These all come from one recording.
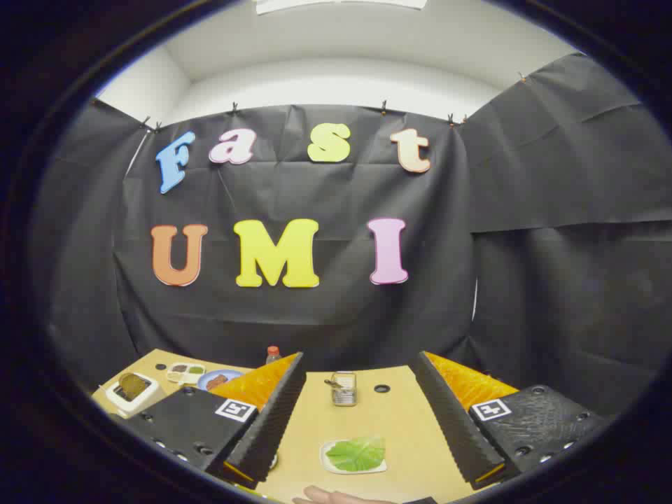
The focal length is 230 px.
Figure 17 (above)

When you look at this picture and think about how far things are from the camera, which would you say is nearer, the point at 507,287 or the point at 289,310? point at 507,287
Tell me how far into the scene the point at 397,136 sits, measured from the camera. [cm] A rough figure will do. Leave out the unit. 92
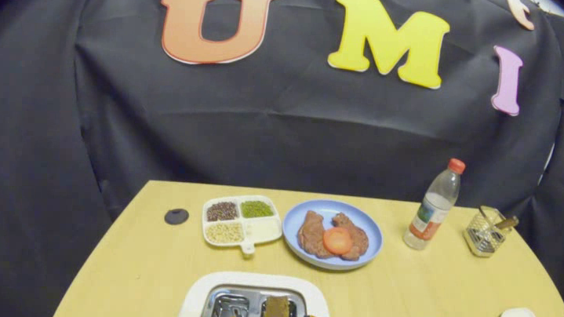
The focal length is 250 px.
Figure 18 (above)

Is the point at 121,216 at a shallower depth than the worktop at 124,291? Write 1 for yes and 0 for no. 0
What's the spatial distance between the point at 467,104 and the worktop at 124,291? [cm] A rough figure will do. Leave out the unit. 105
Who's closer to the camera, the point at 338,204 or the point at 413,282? point at 413,282
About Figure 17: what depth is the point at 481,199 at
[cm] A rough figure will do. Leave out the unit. 81
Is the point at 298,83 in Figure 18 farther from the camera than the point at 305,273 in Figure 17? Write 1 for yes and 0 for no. 0
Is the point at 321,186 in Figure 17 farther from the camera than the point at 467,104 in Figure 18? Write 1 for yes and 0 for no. 1
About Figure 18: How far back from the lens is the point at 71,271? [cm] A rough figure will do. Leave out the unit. 51
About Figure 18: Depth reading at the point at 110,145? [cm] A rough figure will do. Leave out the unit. 67
